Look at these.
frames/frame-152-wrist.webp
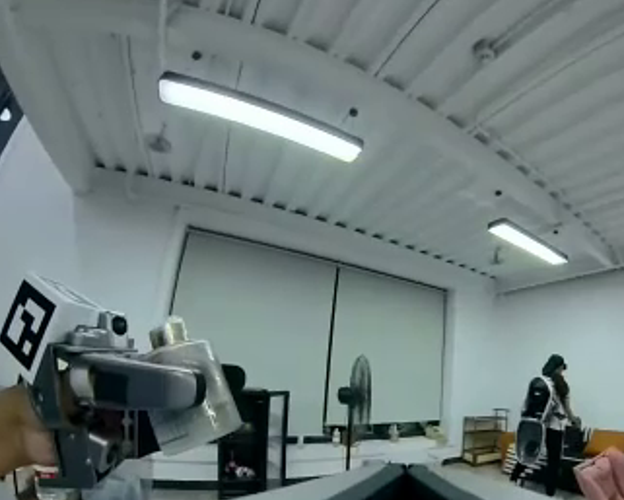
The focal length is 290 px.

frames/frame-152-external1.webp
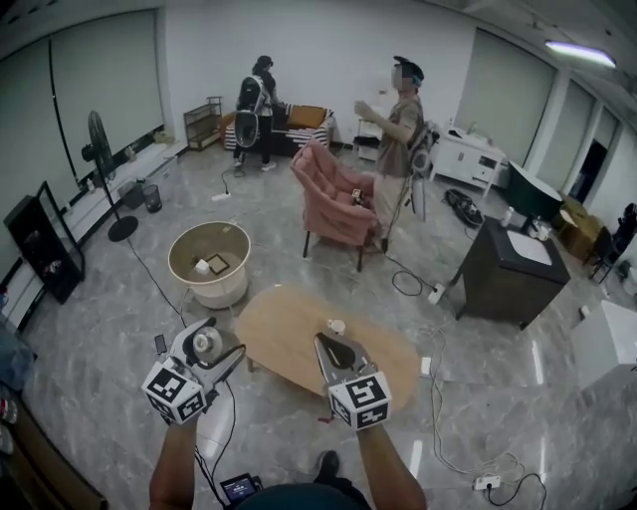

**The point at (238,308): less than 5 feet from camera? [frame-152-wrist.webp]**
Nope.

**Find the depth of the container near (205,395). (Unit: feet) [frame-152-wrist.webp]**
Roughly 0.7 feet from the viewpoint.

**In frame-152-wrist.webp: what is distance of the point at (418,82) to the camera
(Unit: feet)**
Looks like 5.5 feet.

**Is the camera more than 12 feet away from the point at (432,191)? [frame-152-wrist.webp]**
Nope.

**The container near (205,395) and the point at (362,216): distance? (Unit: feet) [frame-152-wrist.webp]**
I get 10.6 feet.

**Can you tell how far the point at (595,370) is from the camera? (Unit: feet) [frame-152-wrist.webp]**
I'd estimate 7.5 feet.

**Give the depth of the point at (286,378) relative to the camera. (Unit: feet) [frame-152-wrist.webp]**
It's about 10.6 feet away.

